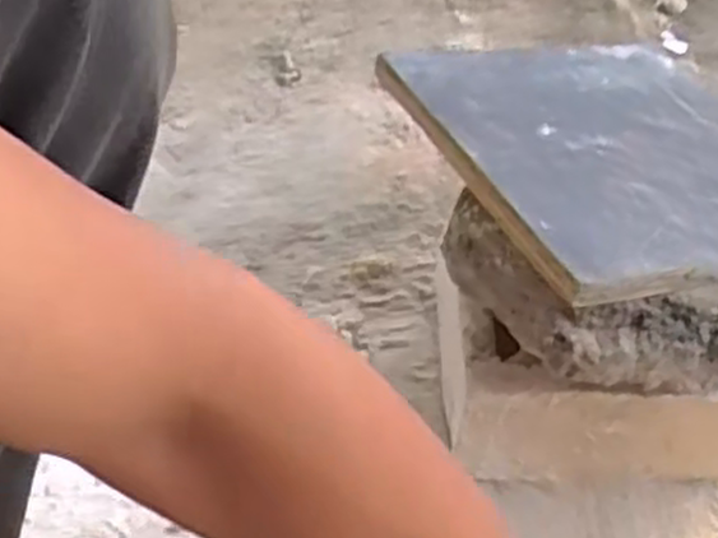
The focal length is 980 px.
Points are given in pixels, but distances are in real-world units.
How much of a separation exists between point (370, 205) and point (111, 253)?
0.580m

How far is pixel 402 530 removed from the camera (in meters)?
0.270

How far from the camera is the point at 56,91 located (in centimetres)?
26.3

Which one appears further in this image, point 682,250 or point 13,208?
point 682,250

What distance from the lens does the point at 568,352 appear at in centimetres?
54.6

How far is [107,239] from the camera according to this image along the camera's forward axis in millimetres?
237

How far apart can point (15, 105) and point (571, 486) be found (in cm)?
47.9

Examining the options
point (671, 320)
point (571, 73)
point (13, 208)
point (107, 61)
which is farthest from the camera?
point (571, 73)

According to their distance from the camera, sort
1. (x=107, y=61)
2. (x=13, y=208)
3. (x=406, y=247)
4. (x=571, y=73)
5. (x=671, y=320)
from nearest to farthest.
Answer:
(x=13, y=208), (x=107, y=61), (x=671, y=320), (x=571, y=73), (x=406, y=247)

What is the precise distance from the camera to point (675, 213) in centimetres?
57.9

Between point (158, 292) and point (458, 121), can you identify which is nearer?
point (158, 292)

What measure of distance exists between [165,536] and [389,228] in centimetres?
31.4

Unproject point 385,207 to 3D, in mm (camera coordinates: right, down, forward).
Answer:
(22, -51, 809)

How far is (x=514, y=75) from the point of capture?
0.670 meters

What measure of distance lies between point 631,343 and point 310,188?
1.147 feet

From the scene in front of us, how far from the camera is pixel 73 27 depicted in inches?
10.09

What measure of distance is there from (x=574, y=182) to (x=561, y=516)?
0.217m

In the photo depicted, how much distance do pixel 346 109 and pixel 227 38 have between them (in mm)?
152

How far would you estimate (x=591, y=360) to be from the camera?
1.798 feet

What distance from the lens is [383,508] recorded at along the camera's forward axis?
0.869 feet

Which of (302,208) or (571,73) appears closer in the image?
(571,73)

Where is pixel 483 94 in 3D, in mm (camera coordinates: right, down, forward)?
(82, -113, 645)

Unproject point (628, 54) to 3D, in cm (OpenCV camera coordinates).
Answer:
(20.6, -16.4, 75.2)
